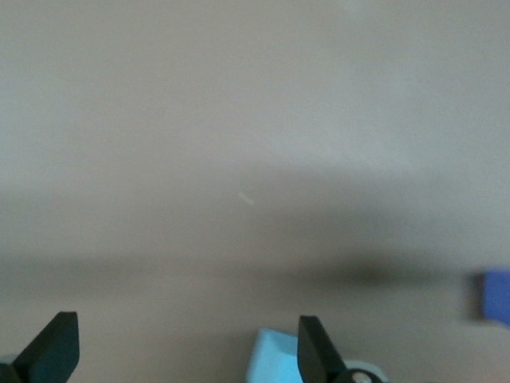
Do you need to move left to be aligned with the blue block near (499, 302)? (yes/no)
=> No
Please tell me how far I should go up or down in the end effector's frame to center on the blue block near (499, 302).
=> Down 7.2 cm
